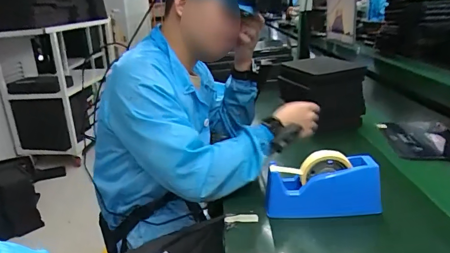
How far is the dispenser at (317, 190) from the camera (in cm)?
69.4
